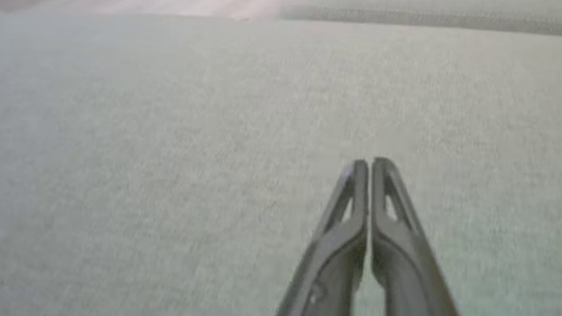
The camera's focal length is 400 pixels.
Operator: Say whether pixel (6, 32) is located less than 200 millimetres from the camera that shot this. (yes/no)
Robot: No.
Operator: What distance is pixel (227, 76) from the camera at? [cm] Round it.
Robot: Around 31 centimetres.
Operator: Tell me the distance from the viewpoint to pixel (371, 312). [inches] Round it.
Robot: Around 6 inches.
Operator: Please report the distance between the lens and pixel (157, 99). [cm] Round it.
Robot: Around 29 centimetres.
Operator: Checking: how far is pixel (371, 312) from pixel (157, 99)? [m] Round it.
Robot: Around 0.21 metres.
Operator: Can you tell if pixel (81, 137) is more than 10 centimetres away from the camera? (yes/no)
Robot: Yes.
